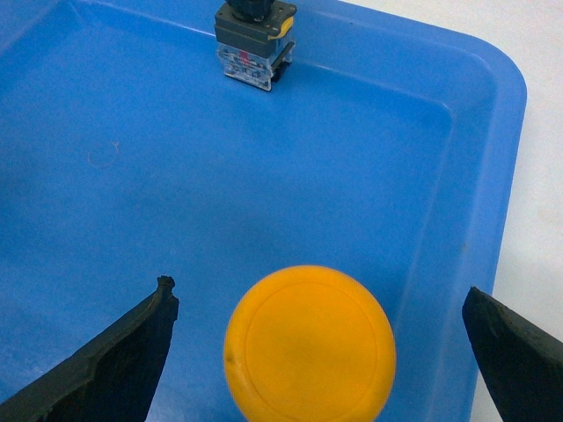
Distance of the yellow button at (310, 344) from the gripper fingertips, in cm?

approximately 2.6 cm

